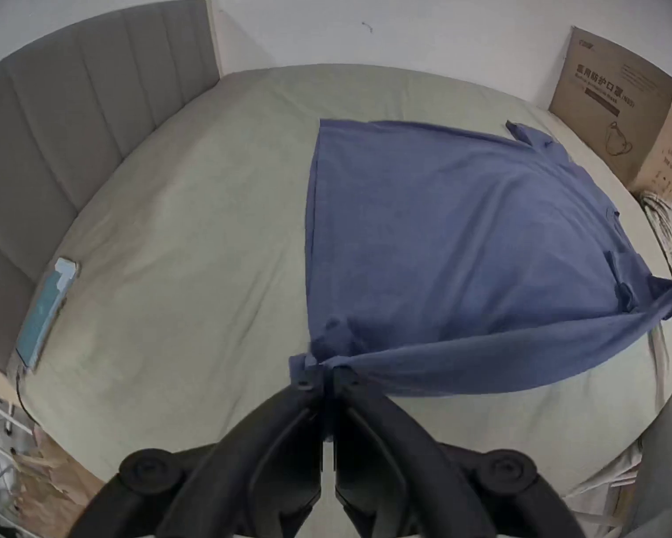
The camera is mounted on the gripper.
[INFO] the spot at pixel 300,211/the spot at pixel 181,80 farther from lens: the spot at pixel 181,80
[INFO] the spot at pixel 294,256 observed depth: 9.3 inches
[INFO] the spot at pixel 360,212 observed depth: 10.6 inches
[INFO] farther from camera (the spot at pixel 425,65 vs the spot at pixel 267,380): the spot at pixel 425,65
